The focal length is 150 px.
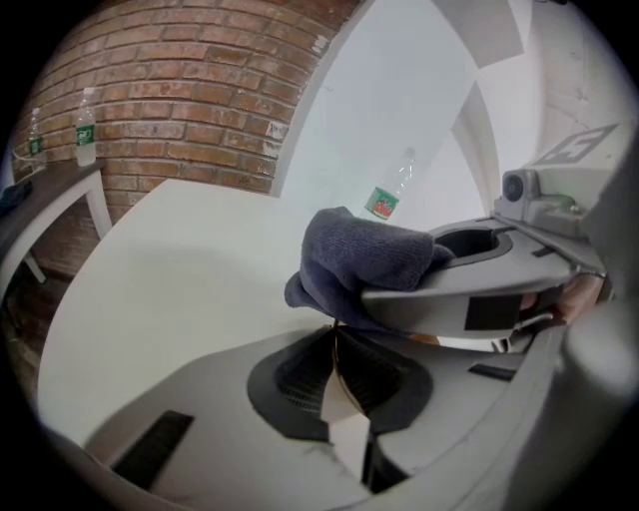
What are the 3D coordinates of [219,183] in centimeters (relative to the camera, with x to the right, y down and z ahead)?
(-33.6, -21.8, 38.6)

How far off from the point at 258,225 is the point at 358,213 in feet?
0.958

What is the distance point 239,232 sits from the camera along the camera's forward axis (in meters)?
0.190

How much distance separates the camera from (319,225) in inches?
2.92

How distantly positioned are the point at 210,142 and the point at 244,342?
1.647 feet

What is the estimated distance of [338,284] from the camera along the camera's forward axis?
74 millimetres

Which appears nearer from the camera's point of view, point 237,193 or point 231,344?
point 231,344

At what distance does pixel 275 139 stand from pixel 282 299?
1.500 ft

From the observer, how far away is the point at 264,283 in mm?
152

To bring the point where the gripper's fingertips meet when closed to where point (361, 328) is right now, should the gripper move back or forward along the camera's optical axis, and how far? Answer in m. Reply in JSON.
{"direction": "back", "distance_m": 0.034}

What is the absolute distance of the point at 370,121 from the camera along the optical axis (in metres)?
0.264

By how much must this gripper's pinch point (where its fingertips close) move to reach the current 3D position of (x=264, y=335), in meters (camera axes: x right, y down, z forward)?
(-0.061, 0.018, 0.003)

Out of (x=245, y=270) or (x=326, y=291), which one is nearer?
(x=326, y=291)

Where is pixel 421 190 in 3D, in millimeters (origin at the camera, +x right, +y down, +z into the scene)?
(533, -354, 731)

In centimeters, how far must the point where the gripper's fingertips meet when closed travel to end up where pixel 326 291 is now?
4.8

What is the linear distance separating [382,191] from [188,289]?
0.344 metres

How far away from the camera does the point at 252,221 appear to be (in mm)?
221

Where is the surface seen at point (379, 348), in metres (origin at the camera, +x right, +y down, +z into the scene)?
(0.028, 0.051, 0.070)

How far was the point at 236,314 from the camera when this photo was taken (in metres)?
0.115

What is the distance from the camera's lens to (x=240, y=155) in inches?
14.22

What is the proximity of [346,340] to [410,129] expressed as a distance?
1.570 feet

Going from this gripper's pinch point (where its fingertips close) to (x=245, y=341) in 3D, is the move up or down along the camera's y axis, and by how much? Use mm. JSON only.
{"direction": "down", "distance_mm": 19}

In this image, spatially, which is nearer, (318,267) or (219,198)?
(318,267)

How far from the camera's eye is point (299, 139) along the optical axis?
257 mm

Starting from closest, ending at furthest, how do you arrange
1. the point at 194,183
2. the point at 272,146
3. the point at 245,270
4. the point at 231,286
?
the point at 231,286 < the point at 245,270 < the point at 194,183 < the point at 272,146

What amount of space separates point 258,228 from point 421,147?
481mm

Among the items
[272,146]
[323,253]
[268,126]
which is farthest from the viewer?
[272,146]
